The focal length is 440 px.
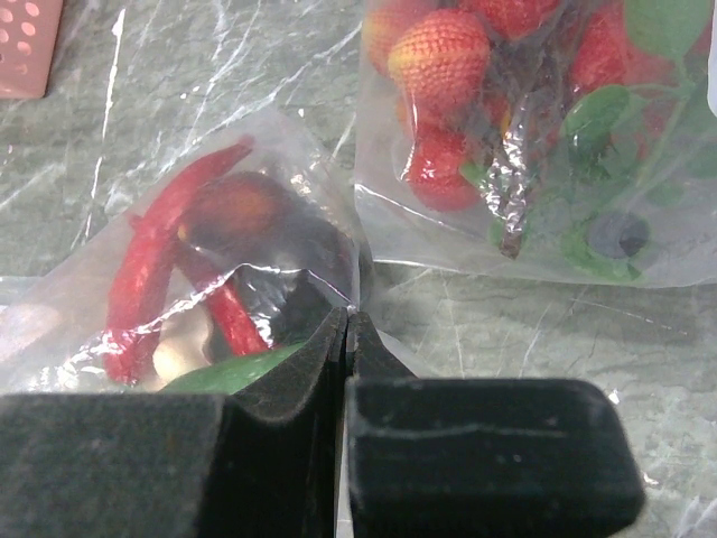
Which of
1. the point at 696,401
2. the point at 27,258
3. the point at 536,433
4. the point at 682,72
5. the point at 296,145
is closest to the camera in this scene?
the point at 536,433

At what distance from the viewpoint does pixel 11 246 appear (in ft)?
1.111

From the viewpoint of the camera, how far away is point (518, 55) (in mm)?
151

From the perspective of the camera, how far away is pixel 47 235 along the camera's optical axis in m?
0.326

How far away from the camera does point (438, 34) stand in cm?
15.7

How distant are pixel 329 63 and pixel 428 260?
153 millimetres

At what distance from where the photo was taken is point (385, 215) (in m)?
0.166

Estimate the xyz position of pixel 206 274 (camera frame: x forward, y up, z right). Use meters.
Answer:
(0.209, -0.004, -0.076)

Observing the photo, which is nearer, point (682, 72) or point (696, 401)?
point (682, 72)

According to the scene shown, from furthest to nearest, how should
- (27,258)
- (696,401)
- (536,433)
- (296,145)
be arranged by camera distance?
(27,258)
(296,145)
(696,401)
(536,433)

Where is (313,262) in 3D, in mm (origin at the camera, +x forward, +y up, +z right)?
(205, 1, -25)

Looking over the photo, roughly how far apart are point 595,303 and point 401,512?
19.8 cm

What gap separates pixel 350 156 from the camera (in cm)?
25.0

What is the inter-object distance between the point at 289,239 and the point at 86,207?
19.8cm

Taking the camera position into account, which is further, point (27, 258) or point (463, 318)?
point (27, 258)

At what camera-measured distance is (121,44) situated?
12.61 inches

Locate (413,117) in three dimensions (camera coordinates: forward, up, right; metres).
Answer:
(0.165, 0.056, 0.018)

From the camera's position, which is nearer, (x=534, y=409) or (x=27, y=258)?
(x=534, y=409)

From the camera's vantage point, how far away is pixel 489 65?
0.154 metres

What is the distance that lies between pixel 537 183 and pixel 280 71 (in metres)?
0.189

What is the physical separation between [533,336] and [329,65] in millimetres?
190

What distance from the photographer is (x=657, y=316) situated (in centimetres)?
19.2

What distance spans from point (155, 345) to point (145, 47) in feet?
0.747
